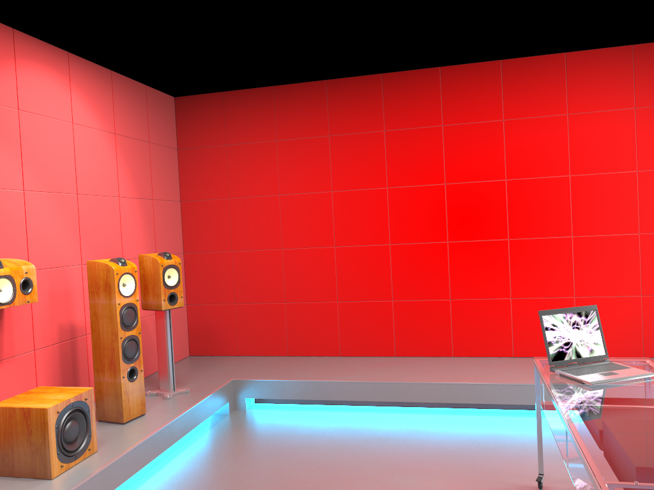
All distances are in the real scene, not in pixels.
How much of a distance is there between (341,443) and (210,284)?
2.27m

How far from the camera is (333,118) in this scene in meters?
5.07

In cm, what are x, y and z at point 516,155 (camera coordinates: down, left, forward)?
(-74, -158, 472)

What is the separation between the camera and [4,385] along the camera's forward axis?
3.30 m

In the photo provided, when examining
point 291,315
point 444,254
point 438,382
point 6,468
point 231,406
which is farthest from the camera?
point 291,315

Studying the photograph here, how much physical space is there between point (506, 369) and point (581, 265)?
108 centimetres

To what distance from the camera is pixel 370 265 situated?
5.04 meters

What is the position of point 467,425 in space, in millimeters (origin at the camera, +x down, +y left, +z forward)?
(1258, -977, 3949)

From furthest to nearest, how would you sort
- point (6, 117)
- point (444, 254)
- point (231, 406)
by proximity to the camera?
point (444, 254) > point (231, 406) > point (6, 117)

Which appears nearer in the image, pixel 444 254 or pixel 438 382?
pixel 438 382

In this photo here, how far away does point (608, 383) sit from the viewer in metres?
2.43

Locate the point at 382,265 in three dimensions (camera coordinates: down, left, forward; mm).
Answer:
(178, -489, 5016)

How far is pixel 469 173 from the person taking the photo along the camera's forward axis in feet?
15.8

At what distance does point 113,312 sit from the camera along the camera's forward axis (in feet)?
11.7

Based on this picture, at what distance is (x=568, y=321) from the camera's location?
2.74 m

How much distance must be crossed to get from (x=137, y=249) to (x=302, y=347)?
1.71 metres

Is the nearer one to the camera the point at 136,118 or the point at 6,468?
the point at 6,468

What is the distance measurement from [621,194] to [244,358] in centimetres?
353

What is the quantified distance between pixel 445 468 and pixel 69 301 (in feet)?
8.78

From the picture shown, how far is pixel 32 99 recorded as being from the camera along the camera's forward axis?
361 cm

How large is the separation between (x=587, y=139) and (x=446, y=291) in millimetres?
1687

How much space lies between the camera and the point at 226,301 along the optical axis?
538 cm

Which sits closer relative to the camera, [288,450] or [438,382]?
[288,450]
